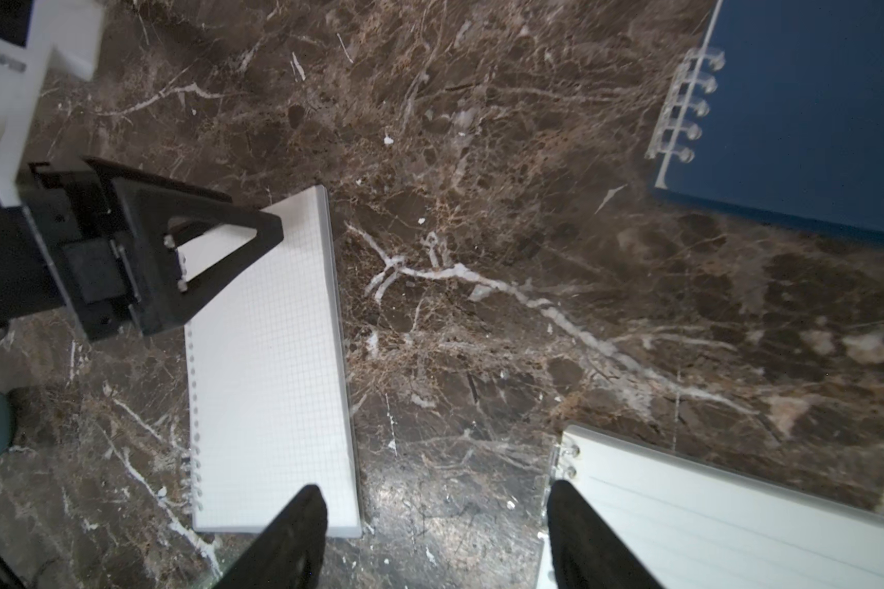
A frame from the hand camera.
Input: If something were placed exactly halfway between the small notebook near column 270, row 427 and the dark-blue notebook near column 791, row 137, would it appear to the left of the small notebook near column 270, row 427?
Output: no
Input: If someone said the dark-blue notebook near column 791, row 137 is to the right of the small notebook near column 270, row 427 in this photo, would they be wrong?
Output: no
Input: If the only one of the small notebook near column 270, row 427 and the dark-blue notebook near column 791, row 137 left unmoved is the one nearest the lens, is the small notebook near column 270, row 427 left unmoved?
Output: no
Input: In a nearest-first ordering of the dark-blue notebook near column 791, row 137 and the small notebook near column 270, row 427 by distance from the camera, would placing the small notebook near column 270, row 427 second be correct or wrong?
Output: correct
